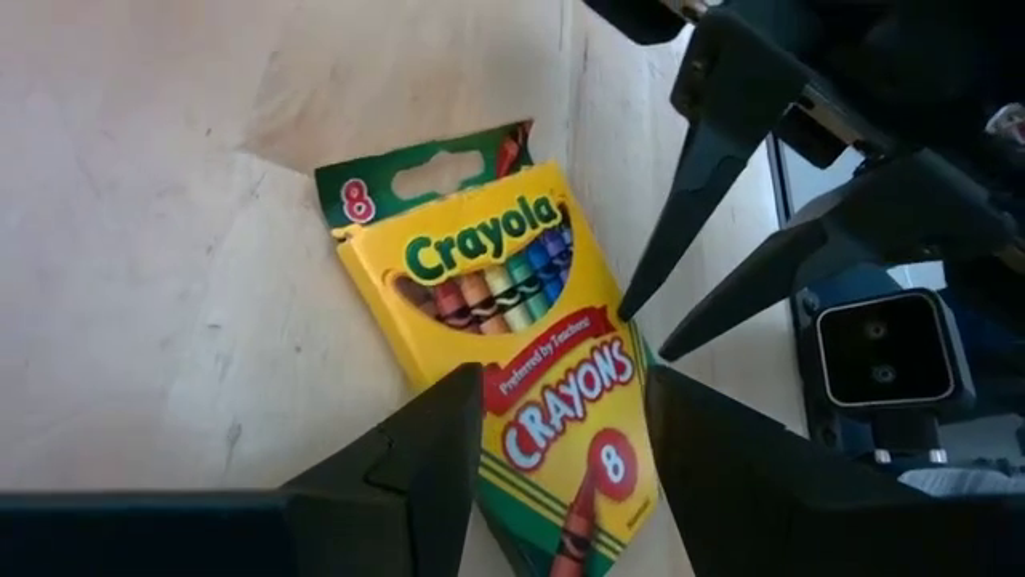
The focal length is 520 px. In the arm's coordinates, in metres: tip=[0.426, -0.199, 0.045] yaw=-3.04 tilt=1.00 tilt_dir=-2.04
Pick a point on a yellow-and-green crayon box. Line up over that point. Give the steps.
Yellow-and-green crayon box: pixel (474, 263)
Where the gripper would land: (503, 402)
Gap right in the picture ≈ -0.012 m
Gap up in the picture ≈ 0.032 m
Picture right, in the arm's axes = (cos(yaw), sin(yaw)) = (cos(-3.04), sin(-3.04)) = (-0.995, -0.101)
Picture up, in the arm's axes = (-sin(yaw), cos(yaw)) = (0.101, -0.995)
Move = gap right · picture right + gap up · picture up = -0.012 · (-0.995, -0.101) + 0.032 · (0.101, -0.995) = (0.015, -0.031) m
Goal = tip + move = (0.426, -0.199) + (0.015, -0.031) = (0.441, -0.230) m
Length of the move = √(0.015² + (-0.031)²) = 0.034 m
Already lined up (within 0.02 m)? 0.034 ≥ 0.02, so no
